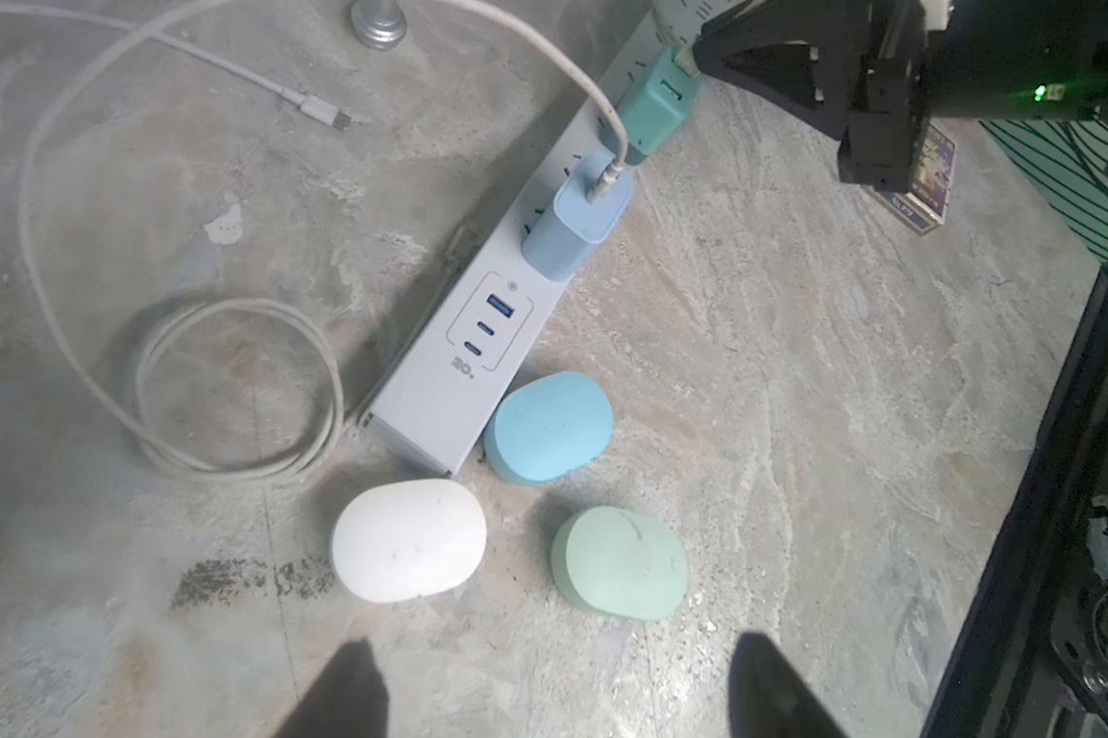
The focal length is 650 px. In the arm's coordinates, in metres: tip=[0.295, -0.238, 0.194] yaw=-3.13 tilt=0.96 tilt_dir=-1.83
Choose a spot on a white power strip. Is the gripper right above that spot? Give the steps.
White power strip: at (440, 394)
Going straight down, the gripper lands at: (384, 636)
Offset right in the picture ≈ 0.009 m
Offset up in the picture ≈ 0.084 m
Picture right, in the arm's axes = (cos(yaw), sin(yaw)) = (cos(-3.13), sin(-3.13)) = (-1.000, -0.012)
Picture up, in the arm's axes = (-sin(yaw), cos(yaw)) = (0.012, -1.000)
Move = offset right × picture right + offset up × picture up = 0.009 × (-1.000, -0.012) + 0.084 × (0.012, -1.000) = (-0.008, -0.084) m
Goal = tip + move = (0.295, -0.238) + (-0.008, -0.084) = (0.287, -0.322) m
Length of the move = √((-0.008)² + (-0.084)²) = 0.084 m
Lined up (within 0.02 m)? 0.084 ≥ 0.02, so no
